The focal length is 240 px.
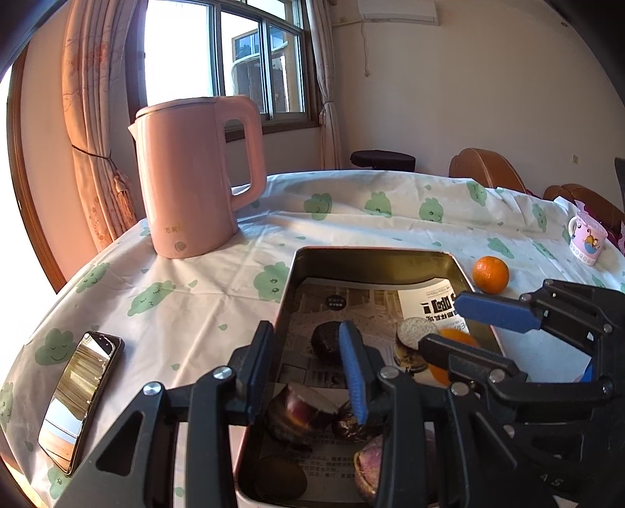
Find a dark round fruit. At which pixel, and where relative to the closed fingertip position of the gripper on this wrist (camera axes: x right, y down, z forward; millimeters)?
(328, 344), offset (16, 17, 23)

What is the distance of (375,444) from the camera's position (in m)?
0.085

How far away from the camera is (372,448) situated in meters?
0.084

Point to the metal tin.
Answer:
(371, 252)

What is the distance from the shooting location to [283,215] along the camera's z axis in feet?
1.192

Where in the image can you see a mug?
[588,242]

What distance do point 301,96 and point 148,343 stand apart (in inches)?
91.53

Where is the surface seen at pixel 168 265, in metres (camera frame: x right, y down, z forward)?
(-0.187, -0.002, 0.287)

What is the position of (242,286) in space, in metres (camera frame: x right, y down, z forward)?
(-0.066, 0.020, 0.243)

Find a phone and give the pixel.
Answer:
(78, 395)

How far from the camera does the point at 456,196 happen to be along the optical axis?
1.137ft

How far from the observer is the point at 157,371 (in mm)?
156

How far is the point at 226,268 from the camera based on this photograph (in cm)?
27.3

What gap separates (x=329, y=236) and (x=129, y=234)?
1.119ft

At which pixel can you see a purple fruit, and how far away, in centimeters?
(369, 465), 7.5 centimeters

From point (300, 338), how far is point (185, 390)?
12.2 cm

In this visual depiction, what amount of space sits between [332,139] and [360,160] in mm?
410

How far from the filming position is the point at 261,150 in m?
0.301

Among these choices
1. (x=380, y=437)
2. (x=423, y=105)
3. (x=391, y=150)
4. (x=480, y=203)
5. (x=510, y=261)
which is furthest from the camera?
(x=391, y=150)

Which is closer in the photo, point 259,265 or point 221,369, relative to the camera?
point 221,369

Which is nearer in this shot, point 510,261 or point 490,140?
point 510,261

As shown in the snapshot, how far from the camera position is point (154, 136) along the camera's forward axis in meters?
0.214

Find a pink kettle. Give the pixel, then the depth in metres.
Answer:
[191, 176], 0.261 metres
